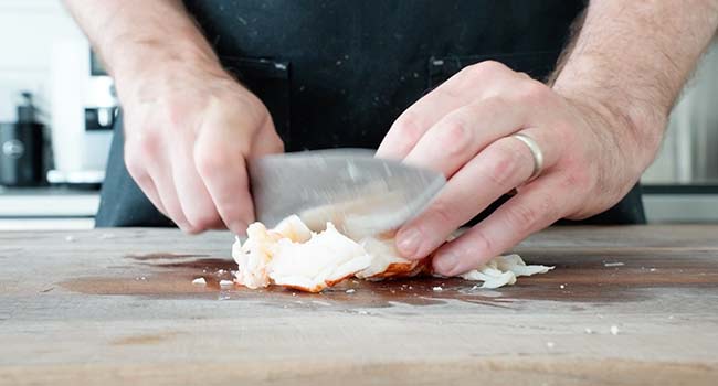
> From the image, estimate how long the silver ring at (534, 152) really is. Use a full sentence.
The real-world length of the silver ring at (534, 152) comes to approximately 2.3 cm.
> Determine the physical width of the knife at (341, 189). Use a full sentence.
The knife at (341, 189) measures 4.3 cm across.
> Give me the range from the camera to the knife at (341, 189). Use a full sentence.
By my estimate, the knife at (341, 189) is 77.5 cm from the camera.
